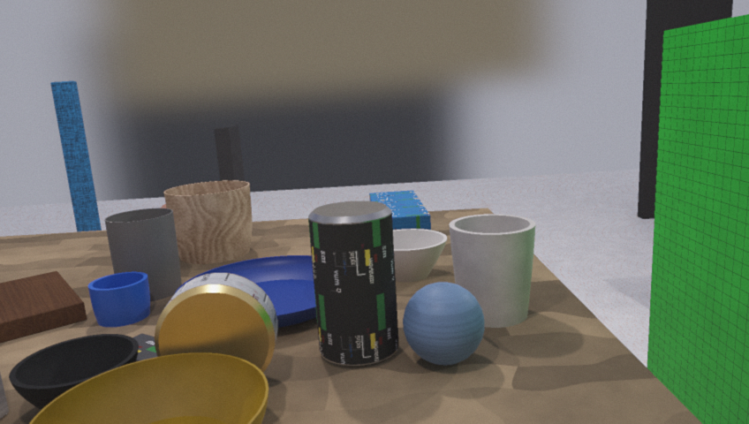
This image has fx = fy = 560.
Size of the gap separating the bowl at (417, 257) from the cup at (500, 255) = 6.1 cm
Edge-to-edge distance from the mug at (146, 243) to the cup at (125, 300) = 1.1 cm
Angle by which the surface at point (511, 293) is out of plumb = 5°
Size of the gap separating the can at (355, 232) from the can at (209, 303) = 3.3 cm
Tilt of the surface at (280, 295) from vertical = 90°
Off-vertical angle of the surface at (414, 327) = 12°
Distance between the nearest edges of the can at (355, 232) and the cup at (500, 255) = 6.7 cm
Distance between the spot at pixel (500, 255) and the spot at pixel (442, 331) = 10.4 cm
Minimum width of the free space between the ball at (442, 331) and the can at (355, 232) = 0.8 cm
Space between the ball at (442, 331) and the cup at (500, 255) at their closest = 3.7 cm
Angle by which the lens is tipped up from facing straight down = 78°
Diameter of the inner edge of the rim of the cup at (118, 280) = 4.7 cm
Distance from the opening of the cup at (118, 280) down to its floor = 3.7 cm
